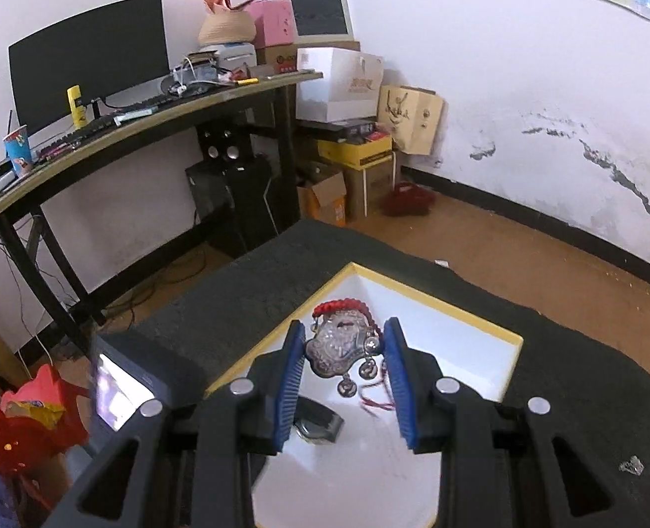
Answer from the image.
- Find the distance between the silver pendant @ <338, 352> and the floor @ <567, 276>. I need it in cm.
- The distance is about 142.6 cm.
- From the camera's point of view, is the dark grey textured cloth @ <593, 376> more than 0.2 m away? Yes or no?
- yes
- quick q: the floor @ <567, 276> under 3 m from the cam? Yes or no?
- yes
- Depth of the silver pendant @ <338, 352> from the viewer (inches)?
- Looks like 4.6 in.
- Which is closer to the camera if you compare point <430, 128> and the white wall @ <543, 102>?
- That's the white wall @ <543, 102>.
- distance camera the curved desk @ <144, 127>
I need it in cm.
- Close to 56.5 cm.
